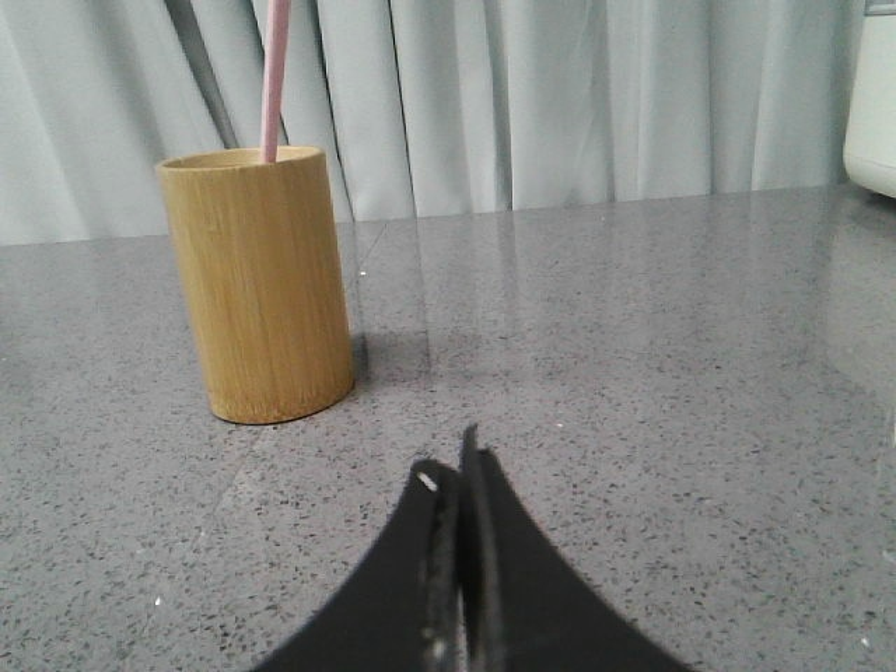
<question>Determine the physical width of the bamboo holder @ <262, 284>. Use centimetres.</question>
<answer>7.7 centimetres</answer>
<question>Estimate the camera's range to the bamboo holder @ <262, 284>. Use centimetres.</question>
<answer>32.7 centimetres</answer>
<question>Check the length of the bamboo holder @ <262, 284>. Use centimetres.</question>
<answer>14.8 centimetres</answer>
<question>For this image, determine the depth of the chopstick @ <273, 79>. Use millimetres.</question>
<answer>292 millimetres</answer>
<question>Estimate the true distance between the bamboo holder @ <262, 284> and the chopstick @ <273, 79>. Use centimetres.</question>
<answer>9.3 centimetres</answer>
